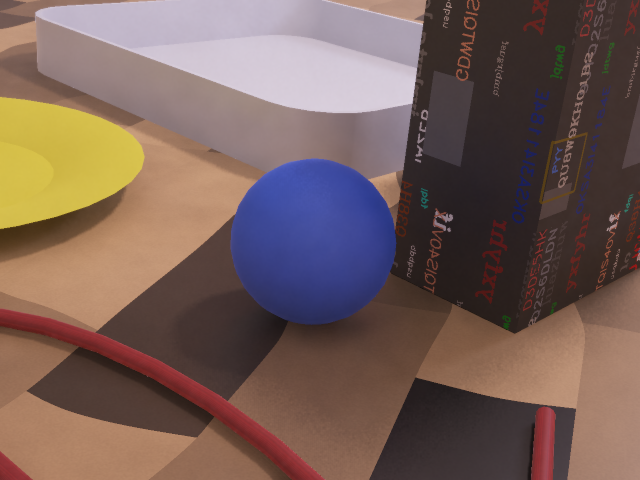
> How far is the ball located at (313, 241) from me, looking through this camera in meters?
0.277 m
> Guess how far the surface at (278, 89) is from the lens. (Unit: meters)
0.593 m
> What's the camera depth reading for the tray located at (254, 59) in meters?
0.669 m
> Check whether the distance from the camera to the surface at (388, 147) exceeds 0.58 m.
no
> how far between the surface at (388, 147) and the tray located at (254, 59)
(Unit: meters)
0.245 m
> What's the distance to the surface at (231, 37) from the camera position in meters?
0.732 m
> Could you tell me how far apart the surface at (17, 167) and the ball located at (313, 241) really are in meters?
0.197 m
